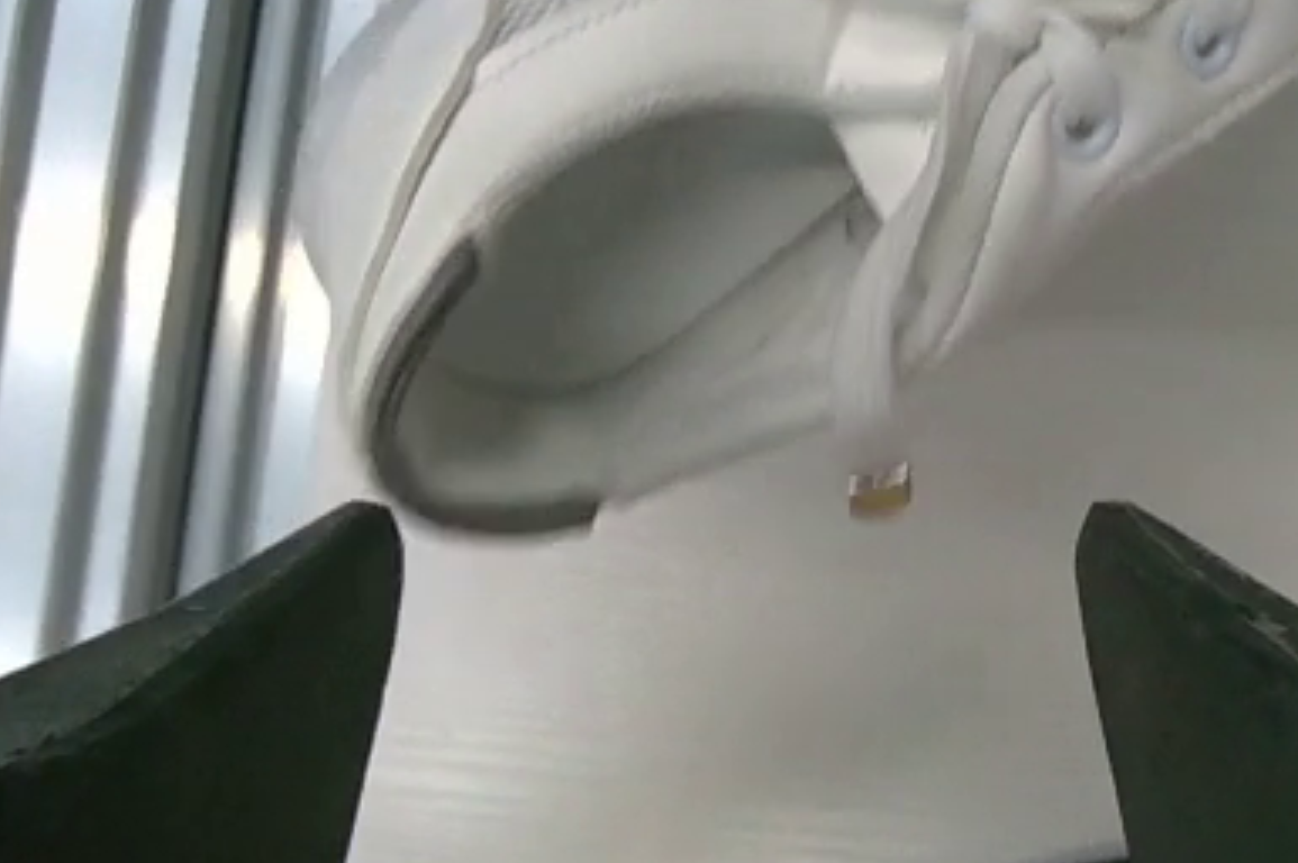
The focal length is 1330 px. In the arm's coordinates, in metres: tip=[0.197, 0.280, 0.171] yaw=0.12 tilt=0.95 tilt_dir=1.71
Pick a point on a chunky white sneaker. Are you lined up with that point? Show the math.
Chunky white sneaker: pixel (736, 126)
Going straight down, the gripper lands at: (766, 504)
Error right in the image: about -0.001 m
Error up in the image: about 0.052 m
Image right, in the arm's axes = (cos(yaw), sin(yaw)) = (cos(0.12), sin(0.12)) = (0.993, 0.120)
Image up, in the arm's axes = (-sin(yaw), cos(yaw)) = (-0.120, 0.993)
Move = error right * image right + error up * image up = -0.001 * (0.993, 0.120) + 0.052 * (-0.120, 0.993) = (-0.007, 0.052) m
Goal = tip + move = (0.197, 0.280) + (-0.007, 0.052) = (0.190, 0.332) m
Length of the move = sqrt((-0.007)^2 + 0.052^2) = 0.052 m
Lined up (within 0.02 m)? 0.052 >= 0.02, so no
